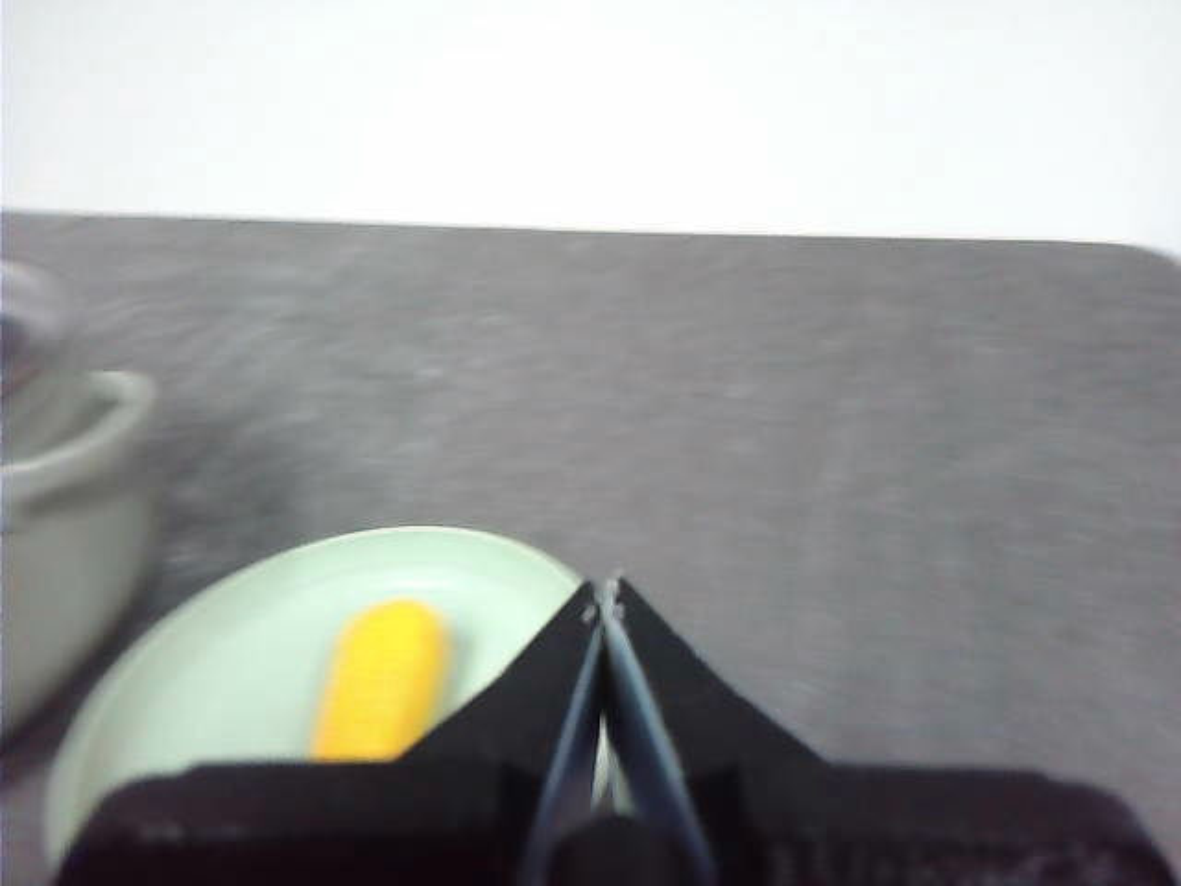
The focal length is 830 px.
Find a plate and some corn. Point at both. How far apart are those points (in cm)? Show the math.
Plate: at (205, 667), depth ~ 34.7 cm
Corn: at (382, 678), depth ~ 30.3 cm
Gap across the image ~ 8.5 cm
Depth gap = 34.7 - 30.3 = 4.4 cm
Distance = sqrt(gap across the image**2 + depth gap**2) = sqrt(8.5**2 + 4.4**2) = 9.6 cm
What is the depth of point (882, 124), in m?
0.69
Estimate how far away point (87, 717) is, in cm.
30.9
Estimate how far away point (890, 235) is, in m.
0.75
